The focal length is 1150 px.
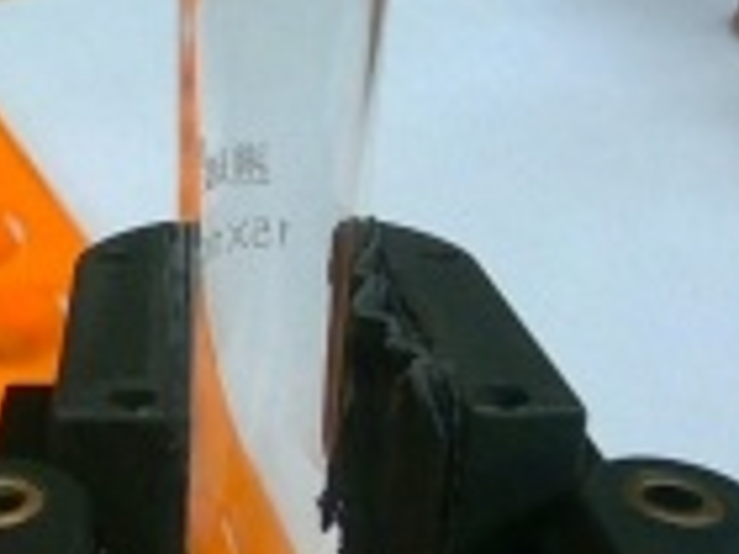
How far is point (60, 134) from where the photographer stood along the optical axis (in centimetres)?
28.5

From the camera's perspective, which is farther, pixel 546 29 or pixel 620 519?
pixel 546 29

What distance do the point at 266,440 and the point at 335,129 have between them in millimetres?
25

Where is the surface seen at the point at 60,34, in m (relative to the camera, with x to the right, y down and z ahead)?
(-0.089, -0.070, 0.322)

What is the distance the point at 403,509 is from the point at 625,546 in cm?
1.8

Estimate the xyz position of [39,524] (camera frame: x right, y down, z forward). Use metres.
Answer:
(-0.020, 0.015, 0.067)

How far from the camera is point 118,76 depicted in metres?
0.309

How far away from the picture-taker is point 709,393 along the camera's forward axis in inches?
9.72

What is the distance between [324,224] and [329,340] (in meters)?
0.010

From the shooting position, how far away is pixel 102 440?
0.074 metres

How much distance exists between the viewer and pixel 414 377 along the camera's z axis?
0.267 ft

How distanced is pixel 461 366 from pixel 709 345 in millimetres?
188

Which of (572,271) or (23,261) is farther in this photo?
(572,271)

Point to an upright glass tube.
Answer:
[282, 129]

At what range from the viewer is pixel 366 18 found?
7.2 centimetres

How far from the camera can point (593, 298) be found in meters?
0.265

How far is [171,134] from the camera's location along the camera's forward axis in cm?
29.0

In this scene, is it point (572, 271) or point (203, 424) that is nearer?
point (203, 424)
